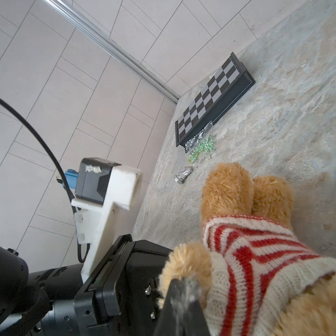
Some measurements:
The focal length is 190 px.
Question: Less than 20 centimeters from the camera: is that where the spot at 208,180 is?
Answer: Nope

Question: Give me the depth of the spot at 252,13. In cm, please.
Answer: 49.6

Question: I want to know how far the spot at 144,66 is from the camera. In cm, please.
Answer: 80.2

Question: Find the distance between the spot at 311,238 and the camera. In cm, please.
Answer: 22.0

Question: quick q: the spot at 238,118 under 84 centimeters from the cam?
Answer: Yep

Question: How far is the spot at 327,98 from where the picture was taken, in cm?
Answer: 28.1

